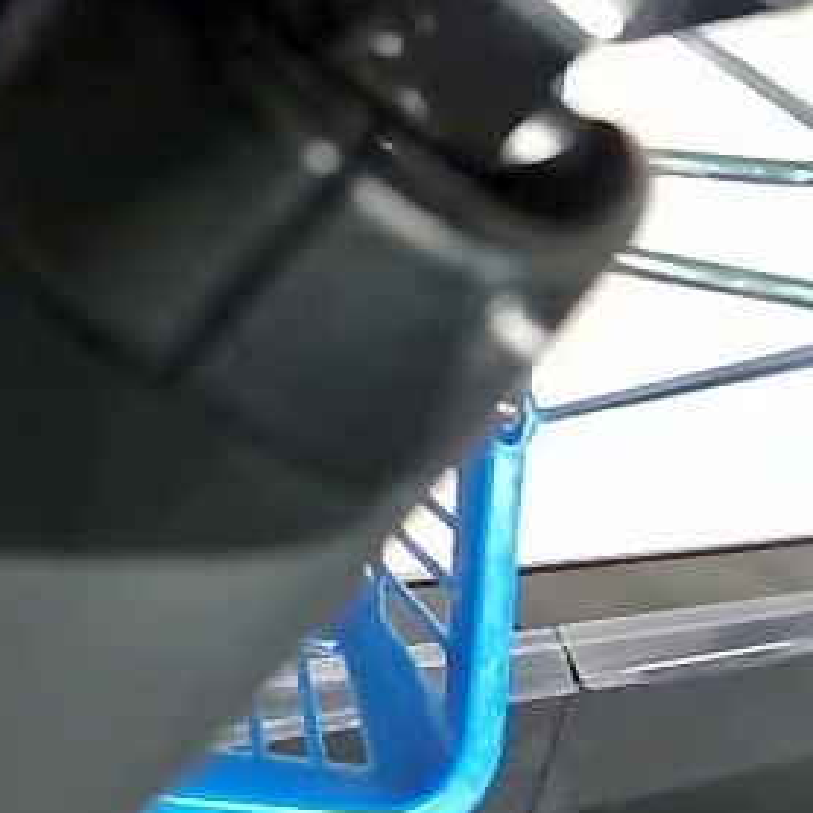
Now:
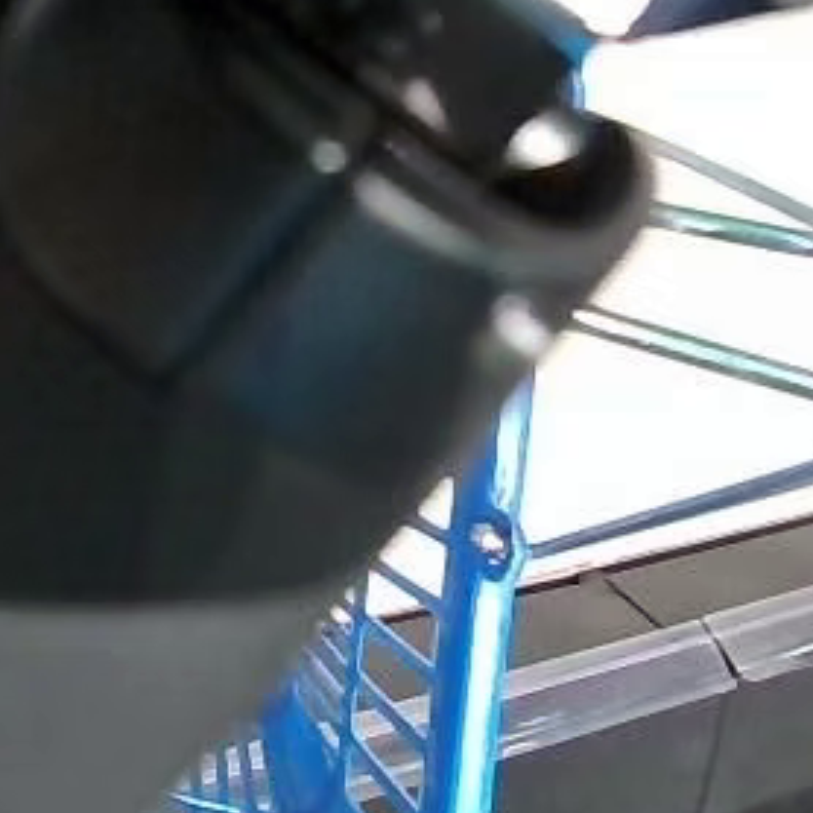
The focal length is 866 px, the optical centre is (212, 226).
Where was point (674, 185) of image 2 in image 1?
hidden
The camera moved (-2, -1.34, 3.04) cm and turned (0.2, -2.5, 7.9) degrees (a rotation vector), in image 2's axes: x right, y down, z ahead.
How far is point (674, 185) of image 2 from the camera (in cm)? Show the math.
Same point in image 1: hidden, so can't triangulate
Estimated depth ≈ 64.4 cm
